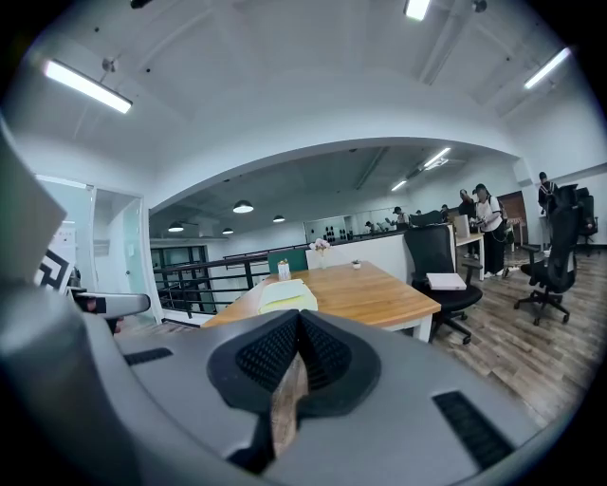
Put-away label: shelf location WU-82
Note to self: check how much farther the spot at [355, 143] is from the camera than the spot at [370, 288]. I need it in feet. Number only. 2.6
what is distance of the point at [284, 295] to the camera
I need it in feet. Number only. 1.9
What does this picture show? A wide fisheye view over a grey gripper shows an office with a wooden table, black office chairs, a dark railing and a few people in the background.
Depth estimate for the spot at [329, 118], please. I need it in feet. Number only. 4.8
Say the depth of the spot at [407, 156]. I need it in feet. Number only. 11.9
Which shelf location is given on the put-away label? The shelf location given is WU-82.
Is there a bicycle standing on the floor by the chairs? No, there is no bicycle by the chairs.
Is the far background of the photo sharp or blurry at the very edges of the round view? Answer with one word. Blurry
